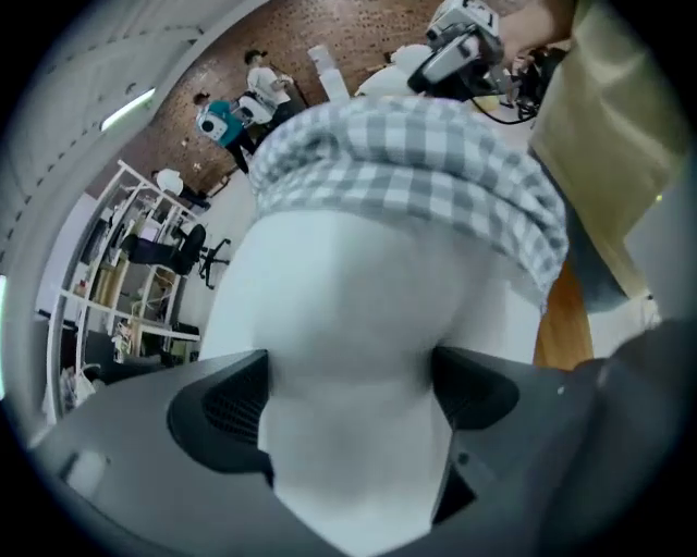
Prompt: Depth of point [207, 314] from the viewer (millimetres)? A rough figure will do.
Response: 1114

